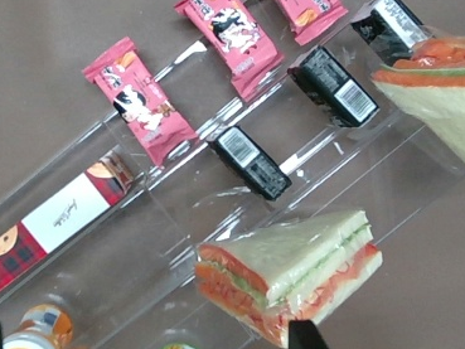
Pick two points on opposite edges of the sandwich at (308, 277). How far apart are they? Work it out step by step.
Real size ≈ 14.0 cm
Edge pixels: (214, 303), (381, 258)
Apparent size = √((381 − 214)² + (303 − 258)²) = 173 px
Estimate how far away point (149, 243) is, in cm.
55.3
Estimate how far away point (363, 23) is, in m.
0.418
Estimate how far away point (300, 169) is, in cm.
54.7
